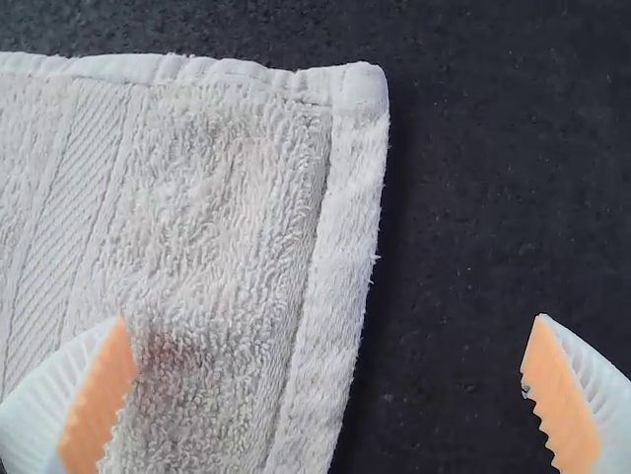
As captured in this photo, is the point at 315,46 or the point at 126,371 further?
the point at 315,46

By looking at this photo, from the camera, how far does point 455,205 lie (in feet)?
0.410

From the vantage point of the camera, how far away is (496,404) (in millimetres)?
114

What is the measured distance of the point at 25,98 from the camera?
14.2 centimetres

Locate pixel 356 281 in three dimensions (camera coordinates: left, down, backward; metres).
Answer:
(-0.007, 0.007, -0.120)

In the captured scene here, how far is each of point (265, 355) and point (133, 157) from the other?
0.062 m

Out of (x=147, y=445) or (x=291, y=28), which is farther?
(x=291, y=28)

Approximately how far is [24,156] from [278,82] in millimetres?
79

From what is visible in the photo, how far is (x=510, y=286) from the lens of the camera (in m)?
0.120

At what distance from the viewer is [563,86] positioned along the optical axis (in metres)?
0.130

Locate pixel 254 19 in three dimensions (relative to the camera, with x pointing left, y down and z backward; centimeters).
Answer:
(1.9, -6.6, -14.2)

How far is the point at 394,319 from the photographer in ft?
0.395

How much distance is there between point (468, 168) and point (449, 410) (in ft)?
0.189

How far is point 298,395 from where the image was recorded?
116 millimetres

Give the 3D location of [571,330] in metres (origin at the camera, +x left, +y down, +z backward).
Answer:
(-0.059, 0.019, -0.116)

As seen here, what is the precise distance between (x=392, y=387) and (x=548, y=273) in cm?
4.6

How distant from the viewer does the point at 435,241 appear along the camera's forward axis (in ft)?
0.406

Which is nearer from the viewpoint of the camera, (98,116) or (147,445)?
(147,445)

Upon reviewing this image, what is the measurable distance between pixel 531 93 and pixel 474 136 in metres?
0.023

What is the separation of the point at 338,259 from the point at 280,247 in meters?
0.013

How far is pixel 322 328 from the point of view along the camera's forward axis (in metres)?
0.119
